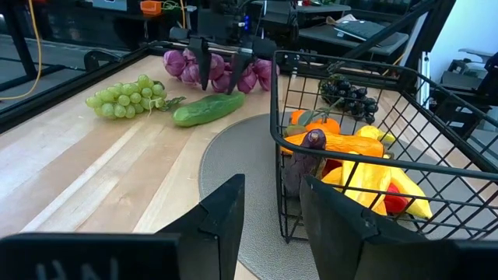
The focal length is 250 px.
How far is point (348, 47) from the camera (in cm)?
92.4
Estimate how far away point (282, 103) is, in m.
0.548
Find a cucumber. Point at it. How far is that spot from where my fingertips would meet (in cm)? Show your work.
Where the fingertips would meet: at (274, 186), depth ≈ 11.0 cm
Cucumber: at (216, 105), depth ≈ 44.0 cm
Ahead = object depth - fingertip depth = 44.0 - 11.0 = 33.0 cm
Right of the fingertips ≈ -7.0 cm
Down from the fingertips ≈ -8.3 cm
Distance = √(ahead² + right² + down²) = √(33.0² + (-7.0)² + (-8.3)²) = 34.7 cm
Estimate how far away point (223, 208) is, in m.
0.073
